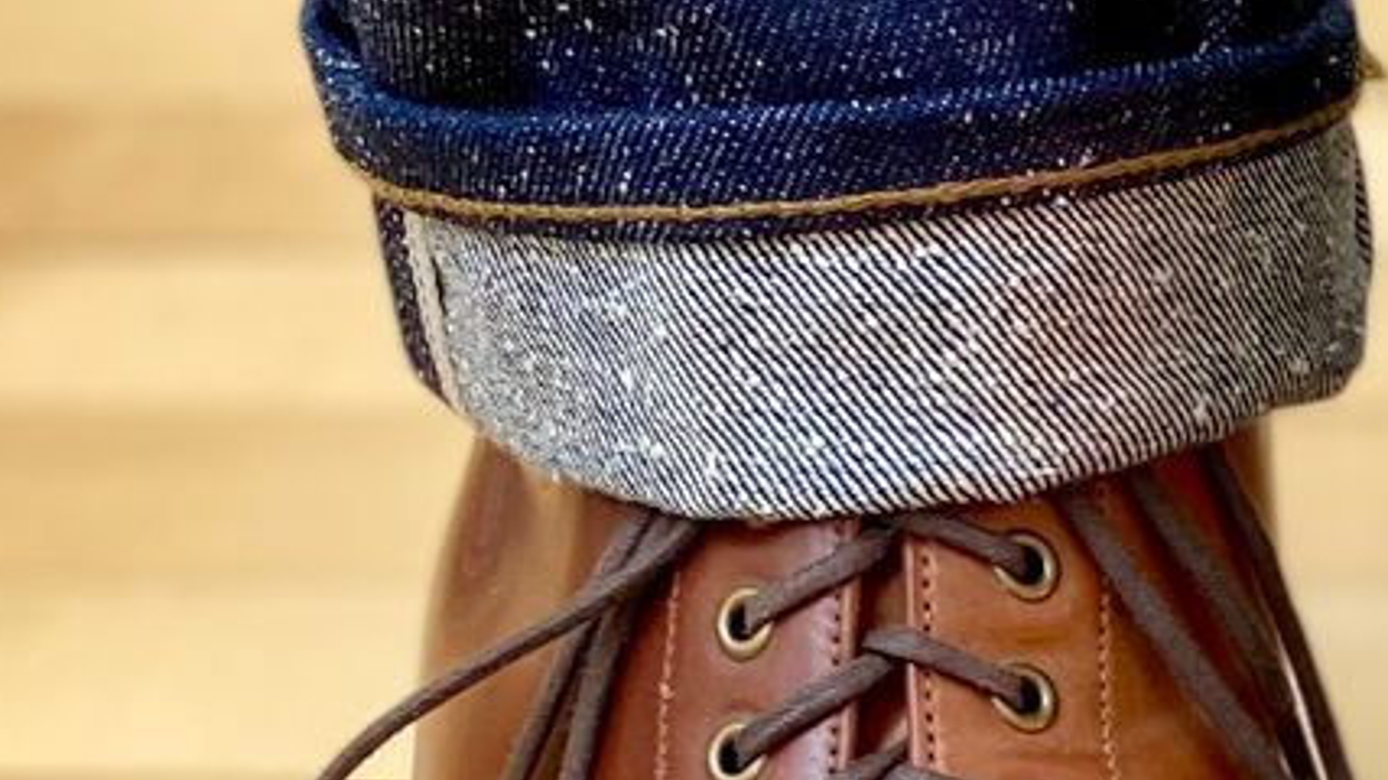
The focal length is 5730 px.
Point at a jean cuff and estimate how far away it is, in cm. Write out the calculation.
Location: (902, 336)
Edges: (420, 365), (1357, 294)
Apparent span = sqrt((1357 - 420)^2 + (365 - 294)^2) = 940 px
Physical span: about 9.8 cm
Distance from the camera = focal length * physical span / apparent span = 5730 * 9.8 / 940 = 59.7 cm
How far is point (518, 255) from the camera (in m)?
0.590
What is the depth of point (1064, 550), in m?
0.615
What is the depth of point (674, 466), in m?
0.598
